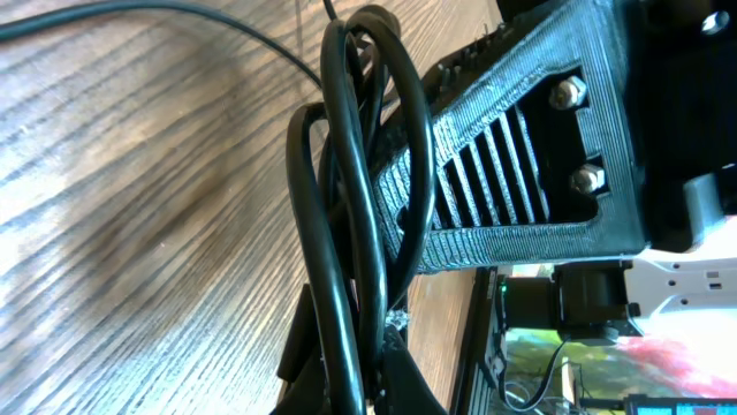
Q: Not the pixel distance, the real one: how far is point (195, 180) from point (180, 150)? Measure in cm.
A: 1.4
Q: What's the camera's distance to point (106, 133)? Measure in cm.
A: 13.3
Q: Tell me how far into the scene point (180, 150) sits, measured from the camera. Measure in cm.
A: 15.6
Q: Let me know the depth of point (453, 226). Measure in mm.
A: 87
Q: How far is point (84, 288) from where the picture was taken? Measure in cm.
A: 12.2
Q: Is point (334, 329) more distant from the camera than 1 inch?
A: Yep
